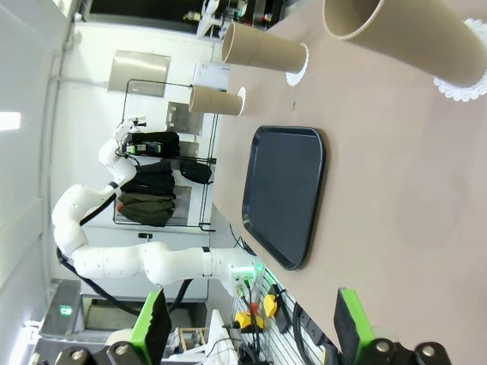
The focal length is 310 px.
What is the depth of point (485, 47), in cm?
20.8
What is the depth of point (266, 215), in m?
0.706
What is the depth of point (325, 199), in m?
0.490
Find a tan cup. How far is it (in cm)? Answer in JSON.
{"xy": [247, 46], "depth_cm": 52.2}
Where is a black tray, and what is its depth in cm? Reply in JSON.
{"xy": [287, 154], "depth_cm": 62.5}
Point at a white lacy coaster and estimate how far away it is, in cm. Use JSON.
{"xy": [481, 29], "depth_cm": 20.8}
